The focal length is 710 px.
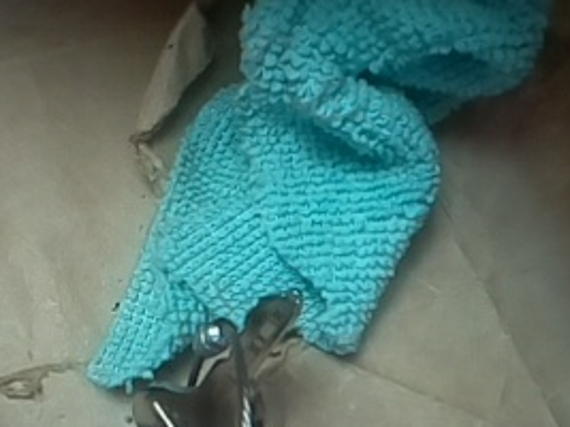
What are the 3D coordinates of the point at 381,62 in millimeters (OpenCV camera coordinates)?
(16, -25, 120)

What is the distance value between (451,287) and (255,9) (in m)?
0.066

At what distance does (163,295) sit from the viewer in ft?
0.394

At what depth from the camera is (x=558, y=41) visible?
0.133m

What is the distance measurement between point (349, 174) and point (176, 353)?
4.4 cm

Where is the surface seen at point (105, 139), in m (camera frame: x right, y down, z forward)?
(-0.035, -0.015, 0.141)

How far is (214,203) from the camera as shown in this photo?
127 millimetres

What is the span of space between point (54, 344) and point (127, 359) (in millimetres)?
16

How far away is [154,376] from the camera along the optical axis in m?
0.121

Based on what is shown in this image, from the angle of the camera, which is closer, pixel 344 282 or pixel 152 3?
pixel 344 282

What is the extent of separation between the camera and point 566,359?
0.137 m

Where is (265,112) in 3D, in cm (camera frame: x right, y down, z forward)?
(-0.3, -1.8, 12.6)

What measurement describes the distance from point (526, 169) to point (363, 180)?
0.038 meters

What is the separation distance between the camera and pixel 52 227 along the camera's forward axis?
0.133 metres

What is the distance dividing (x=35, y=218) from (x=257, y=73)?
5.1 centimetres

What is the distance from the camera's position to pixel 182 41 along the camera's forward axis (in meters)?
0.129

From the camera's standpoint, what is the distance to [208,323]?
121 millimetres

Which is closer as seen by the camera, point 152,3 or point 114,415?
point 114,415

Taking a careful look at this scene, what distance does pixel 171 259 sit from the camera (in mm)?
119

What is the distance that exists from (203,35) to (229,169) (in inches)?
0.96

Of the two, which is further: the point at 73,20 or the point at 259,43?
the point at 73,20
